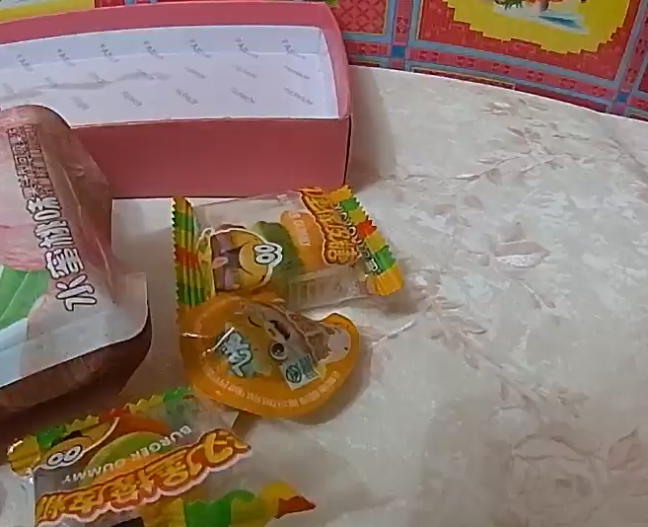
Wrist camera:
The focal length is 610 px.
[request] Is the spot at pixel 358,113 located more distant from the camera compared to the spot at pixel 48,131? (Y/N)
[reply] Y
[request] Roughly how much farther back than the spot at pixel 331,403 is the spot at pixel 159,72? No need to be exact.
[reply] That's about 168 mm.
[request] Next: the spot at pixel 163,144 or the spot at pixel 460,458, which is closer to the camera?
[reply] The spot at pixel 460,458, by the look of it.
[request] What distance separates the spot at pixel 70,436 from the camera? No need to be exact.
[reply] Its depth is about 108 mm.
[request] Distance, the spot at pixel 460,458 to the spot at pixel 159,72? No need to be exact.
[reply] Roughly 261 mm in a straight line.
